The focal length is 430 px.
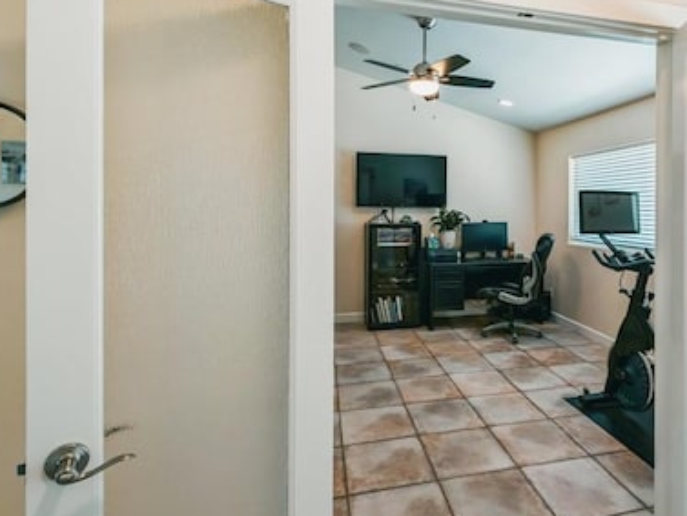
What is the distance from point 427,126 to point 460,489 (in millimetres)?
4418

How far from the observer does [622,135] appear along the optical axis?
371 cm

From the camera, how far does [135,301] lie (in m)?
1.16

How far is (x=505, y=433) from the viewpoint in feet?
8.48

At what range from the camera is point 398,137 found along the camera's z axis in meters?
5.43

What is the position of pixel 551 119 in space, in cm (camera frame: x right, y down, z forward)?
(255, -169, 470)

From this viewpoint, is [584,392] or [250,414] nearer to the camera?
[250,414]

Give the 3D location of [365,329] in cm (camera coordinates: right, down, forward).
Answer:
(36, 86, 532)

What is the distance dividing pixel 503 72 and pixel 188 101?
136 inches

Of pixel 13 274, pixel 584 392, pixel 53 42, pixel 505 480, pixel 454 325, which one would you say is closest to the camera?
pixel 53 42

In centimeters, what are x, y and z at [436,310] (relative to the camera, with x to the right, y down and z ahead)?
(122, 65, 517)

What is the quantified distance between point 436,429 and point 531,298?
7.26 ft

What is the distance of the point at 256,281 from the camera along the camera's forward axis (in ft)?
4.10

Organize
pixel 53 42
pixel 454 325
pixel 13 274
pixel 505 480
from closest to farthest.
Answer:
pixel 53 42
pixel 13 274
pixel 505 480
pixel 454 325

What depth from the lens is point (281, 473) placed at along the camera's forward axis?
1.25 meters

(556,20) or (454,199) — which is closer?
(556,20)

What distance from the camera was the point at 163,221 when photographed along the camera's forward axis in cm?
117

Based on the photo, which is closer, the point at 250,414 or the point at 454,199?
the point at 250,414

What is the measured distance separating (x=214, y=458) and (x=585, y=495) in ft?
5.83

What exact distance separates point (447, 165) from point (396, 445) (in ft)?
12.6

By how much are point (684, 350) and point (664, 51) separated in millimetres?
1056

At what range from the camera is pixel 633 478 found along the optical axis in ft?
6.50

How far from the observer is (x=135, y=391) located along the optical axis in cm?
118
